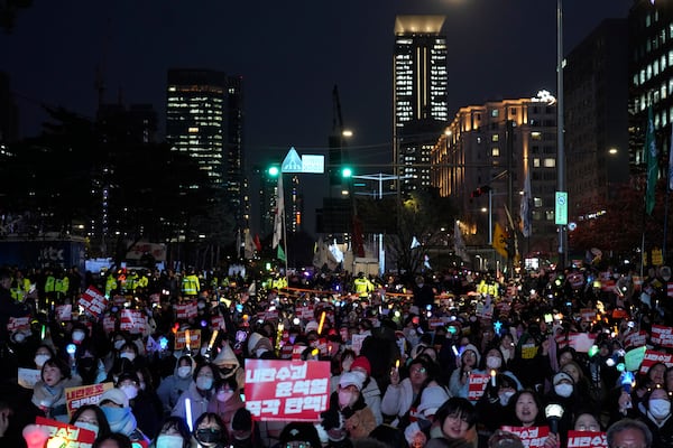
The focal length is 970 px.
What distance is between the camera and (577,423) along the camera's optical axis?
8188 millimetres

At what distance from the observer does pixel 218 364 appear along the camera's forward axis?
34.8ft

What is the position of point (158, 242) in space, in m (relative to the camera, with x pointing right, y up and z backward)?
(-13.18, -1.37, -71.56)

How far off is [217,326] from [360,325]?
290cm

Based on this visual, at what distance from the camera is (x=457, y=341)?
16.0m

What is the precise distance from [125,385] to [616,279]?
15772 mm

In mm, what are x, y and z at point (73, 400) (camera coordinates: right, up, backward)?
(-2389, -1604, -8766)

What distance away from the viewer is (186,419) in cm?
925

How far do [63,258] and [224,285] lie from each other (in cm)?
1982

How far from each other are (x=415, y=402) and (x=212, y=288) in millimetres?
21261

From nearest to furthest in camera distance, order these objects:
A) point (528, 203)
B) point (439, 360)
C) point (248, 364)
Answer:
1. point (248, 364)
2. point (439, 360)
3. point (528, 203)

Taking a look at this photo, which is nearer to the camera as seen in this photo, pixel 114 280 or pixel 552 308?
pixel 552 308

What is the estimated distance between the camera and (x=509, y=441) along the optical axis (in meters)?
6.13

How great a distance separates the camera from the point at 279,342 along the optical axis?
1856cm

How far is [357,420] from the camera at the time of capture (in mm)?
8547

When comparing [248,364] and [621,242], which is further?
[621,242]

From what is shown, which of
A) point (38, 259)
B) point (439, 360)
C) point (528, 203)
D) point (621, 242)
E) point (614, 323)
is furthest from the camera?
point (621, 242)

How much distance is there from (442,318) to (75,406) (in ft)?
38.5

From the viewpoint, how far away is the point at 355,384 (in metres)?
9.04

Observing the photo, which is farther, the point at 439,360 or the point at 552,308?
the point at 552,308

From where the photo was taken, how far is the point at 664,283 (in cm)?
1917

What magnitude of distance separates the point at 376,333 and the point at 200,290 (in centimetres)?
1484

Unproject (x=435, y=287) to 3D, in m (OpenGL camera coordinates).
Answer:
(3.77, -2.40, -36.62)
